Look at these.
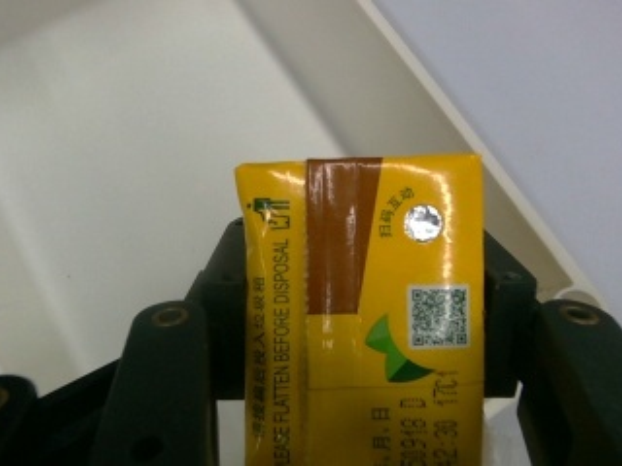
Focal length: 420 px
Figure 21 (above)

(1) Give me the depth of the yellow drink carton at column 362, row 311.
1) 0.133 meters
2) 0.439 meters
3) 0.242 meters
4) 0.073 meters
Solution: 4) 0.073 meters
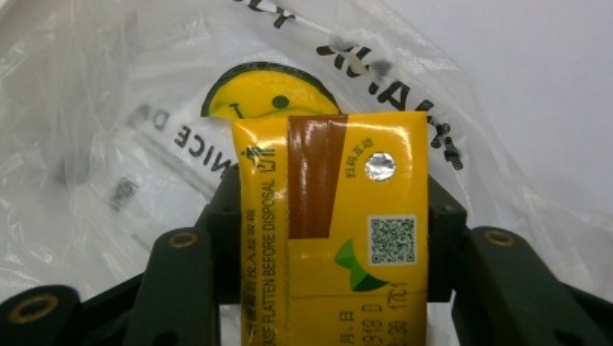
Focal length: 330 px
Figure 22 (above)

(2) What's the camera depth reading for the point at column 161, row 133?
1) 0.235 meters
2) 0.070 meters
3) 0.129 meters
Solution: 1) 0.235 meters
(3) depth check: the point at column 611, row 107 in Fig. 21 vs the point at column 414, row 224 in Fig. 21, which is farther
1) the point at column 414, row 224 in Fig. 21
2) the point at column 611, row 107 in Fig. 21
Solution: 2) the point at column 611, row 107 in Fig. 21
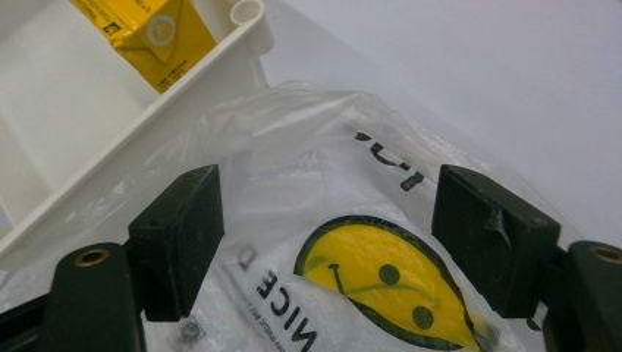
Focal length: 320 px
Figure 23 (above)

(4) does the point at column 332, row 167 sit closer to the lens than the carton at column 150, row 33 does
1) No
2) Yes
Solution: 1) No
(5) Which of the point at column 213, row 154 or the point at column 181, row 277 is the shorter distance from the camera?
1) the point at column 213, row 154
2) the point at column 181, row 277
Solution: 2) the point at column 181, row 277
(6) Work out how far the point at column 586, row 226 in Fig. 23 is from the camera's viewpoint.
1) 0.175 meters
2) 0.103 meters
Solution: 1) 0.175 meters
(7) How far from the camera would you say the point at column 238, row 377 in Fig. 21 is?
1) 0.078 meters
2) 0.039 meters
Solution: 1) 0.078 meters
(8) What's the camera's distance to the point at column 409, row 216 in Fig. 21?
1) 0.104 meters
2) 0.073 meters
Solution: 2) 0.073 meters
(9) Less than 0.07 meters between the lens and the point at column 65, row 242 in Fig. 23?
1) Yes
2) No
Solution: 2) No
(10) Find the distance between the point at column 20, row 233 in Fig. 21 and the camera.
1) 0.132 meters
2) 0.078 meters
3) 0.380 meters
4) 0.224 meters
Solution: 4) 0.224 meters
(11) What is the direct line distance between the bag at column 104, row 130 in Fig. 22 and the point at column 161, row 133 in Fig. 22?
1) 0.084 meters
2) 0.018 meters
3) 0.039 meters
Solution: 3) 0.039 meters
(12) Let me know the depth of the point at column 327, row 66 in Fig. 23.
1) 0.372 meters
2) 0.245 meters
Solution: 2) 0.245 meters
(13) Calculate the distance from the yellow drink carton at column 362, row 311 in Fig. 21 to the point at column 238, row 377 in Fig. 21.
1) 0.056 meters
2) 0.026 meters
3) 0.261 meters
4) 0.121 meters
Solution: 2) 0.026 meters
